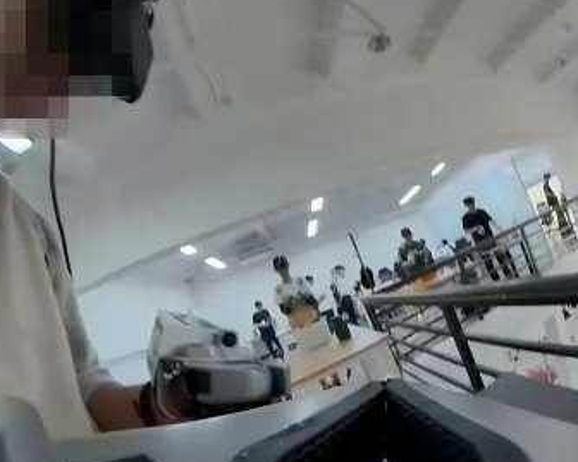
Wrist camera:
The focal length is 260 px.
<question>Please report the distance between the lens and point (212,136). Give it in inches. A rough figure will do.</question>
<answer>Looks like 109in.</answer>
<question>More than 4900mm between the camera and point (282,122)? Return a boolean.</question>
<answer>False</answer>
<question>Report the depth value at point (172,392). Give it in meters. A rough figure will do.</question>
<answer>Close to 0.21m.</answer>
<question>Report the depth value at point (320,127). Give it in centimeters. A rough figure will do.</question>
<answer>I'd say 276cm.</answer>
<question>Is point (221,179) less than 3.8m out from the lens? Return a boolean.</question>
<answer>True</answer>
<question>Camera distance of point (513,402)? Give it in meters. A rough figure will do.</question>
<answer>It's 0.40m away.</answer>
